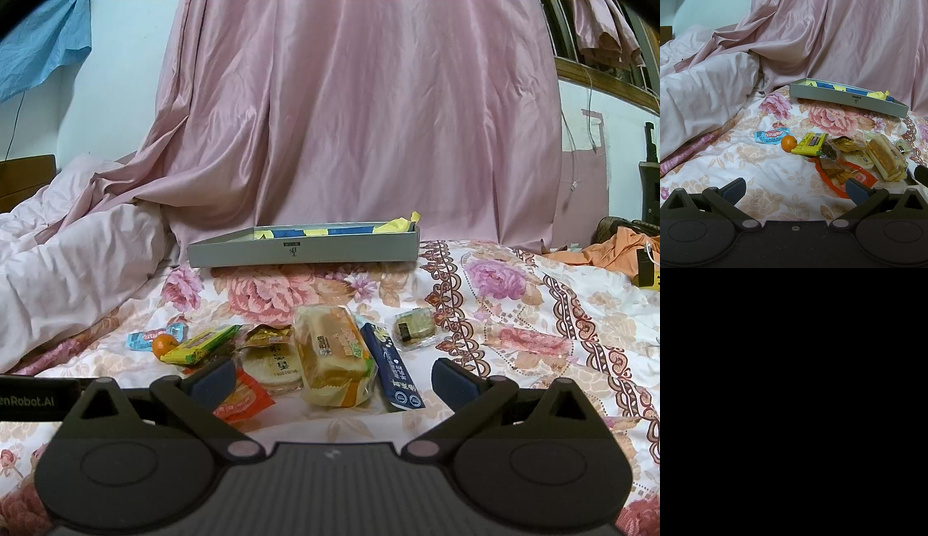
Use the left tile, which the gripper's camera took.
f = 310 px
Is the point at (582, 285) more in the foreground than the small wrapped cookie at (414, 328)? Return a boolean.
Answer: false
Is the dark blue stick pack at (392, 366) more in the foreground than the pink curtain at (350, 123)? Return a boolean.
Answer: true
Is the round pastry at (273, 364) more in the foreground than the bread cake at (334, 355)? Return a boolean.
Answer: false
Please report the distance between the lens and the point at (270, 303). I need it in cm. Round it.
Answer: 45 centimeters
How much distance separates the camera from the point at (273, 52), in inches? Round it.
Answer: 23 inches
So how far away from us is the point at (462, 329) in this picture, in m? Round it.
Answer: 0.35 meters
